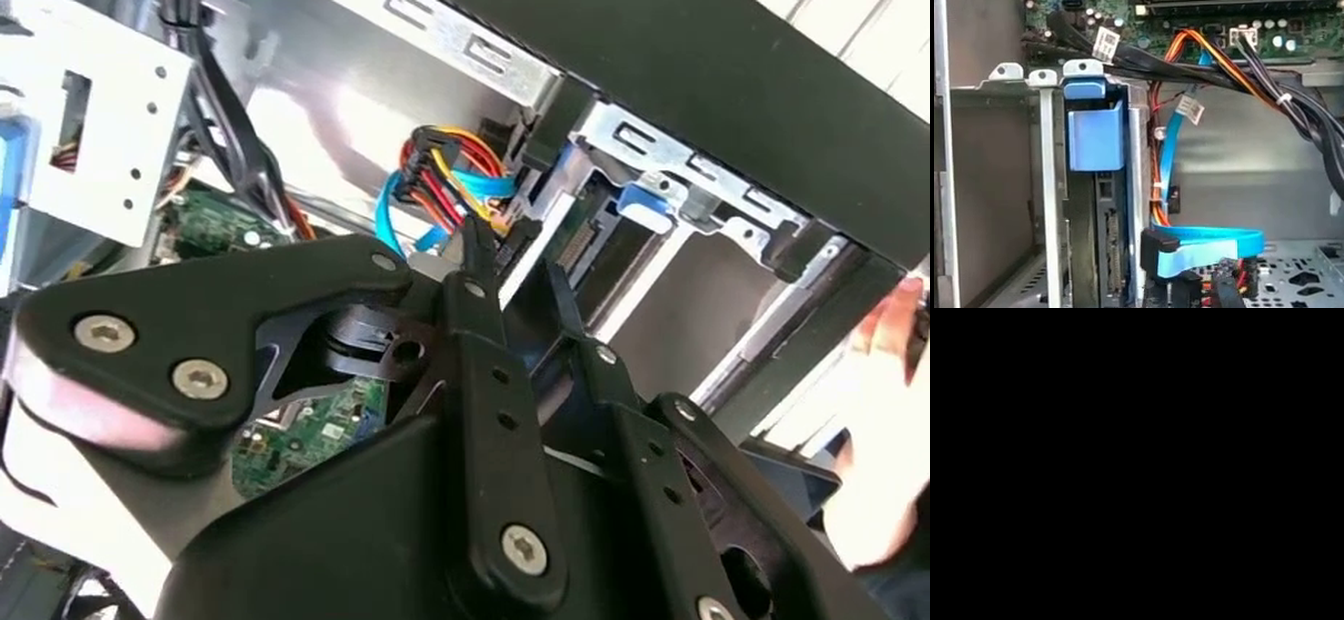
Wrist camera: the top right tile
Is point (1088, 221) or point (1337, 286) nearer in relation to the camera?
point (1088, 221)

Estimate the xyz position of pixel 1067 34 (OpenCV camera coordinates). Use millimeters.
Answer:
(-44, -75, 273)

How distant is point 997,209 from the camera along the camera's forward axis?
288 millimetres

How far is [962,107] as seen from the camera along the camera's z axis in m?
0.25

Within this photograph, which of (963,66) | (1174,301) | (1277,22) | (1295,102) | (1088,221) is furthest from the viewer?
(1277,22)

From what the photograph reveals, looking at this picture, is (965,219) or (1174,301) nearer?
(1174,301)

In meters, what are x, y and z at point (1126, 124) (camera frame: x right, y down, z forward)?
(-0.005, -0.014, 0.202)

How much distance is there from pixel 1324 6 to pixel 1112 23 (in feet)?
0.50

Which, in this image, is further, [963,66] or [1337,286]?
[1337,286]

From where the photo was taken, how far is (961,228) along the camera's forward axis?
0.24 metres

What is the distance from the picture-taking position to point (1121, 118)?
198mm

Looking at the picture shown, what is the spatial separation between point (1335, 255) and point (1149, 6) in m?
0.23

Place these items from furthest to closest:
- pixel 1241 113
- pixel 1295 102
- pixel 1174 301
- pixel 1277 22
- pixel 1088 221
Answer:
1. pixel 1241 113
2. pixel 1277 22
3. pixel 1295 102
4. pixel 1088 221
5. pixel 1174 301

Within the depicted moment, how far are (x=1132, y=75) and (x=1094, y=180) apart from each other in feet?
0.30

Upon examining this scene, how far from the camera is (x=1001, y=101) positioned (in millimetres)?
295

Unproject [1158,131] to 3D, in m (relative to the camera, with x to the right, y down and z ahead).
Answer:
(0.012, -0.014, 0.270)

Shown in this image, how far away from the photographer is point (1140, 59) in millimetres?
258

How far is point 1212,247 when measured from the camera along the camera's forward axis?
17.5cm

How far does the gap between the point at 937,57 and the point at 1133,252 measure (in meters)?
0.12

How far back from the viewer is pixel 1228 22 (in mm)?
310

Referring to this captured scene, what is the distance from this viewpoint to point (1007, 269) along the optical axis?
0.969 ft

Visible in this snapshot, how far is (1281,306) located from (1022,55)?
0.797 ft

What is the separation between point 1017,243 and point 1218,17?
0.21 meters
